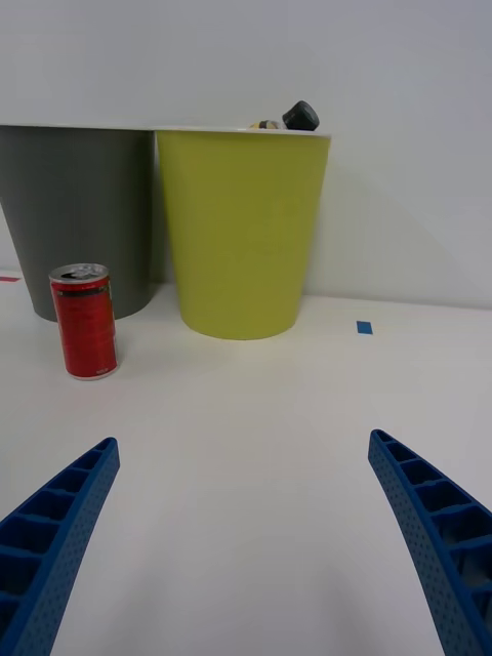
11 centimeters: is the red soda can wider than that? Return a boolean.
False
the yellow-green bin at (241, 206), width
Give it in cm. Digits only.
16.6
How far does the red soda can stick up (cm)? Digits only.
10.4
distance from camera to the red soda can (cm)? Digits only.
35.9
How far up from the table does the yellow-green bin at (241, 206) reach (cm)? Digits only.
22.5
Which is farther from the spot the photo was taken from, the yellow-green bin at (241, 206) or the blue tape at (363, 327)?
blue tape
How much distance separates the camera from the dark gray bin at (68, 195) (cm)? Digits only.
43.1
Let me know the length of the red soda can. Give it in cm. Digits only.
11.4
